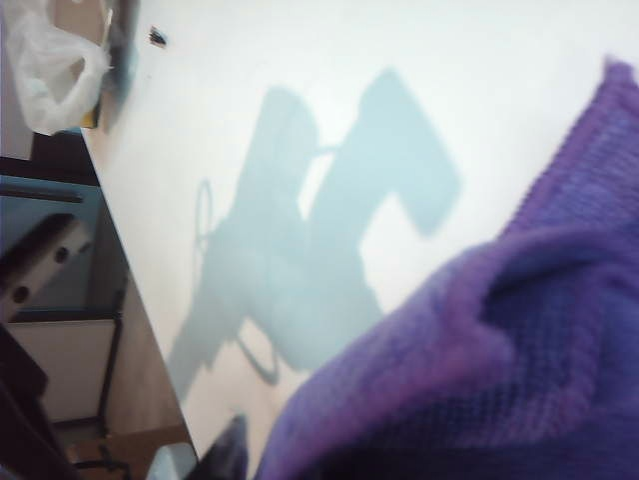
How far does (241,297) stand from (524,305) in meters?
0.201

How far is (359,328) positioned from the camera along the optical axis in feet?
0.641

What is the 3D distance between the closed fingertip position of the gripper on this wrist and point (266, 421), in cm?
17.2

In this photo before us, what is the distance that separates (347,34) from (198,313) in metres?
0.226

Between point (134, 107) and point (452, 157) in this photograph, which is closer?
point (452, 157)

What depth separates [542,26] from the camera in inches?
5.37

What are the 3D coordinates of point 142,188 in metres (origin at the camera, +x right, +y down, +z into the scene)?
(-0.193, -0.053, 0.481)

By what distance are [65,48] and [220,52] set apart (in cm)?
30.8

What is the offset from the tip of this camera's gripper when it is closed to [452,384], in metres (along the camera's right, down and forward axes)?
(0.047, 0.006, 0.039)

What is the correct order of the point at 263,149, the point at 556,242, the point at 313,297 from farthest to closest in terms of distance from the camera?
the point at 263,149
the point at 313,297
the point at 556,242

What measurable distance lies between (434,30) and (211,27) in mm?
240

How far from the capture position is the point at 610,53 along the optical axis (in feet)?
0.396

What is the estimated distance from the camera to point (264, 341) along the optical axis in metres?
0.261

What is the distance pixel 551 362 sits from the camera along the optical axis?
4.43 inches

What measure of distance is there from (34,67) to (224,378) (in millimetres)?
488

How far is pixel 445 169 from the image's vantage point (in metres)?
0.163

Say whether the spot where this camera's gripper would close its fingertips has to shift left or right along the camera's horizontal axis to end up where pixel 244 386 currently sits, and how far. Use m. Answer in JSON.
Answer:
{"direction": "left", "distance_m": 0.041}

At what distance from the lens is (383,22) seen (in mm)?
194

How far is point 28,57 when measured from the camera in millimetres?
556

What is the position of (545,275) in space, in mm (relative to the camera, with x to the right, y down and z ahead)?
(55, 9, 113)

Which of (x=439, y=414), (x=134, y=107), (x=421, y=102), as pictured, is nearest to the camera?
(x=439, y=414)

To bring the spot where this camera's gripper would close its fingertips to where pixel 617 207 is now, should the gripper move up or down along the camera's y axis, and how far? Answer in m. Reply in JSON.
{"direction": "up", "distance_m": 0.044}

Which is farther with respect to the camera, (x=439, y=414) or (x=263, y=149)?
(x=263, y=149)

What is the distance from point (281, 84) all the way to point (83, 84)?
39.7cm

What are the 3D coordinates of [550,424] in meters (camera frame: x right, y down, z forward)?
(0.055, 0.046, 0.112)

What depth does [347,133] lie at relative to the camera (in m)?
0.210

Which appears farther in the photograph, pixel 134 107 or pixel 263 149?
pixel 134 107
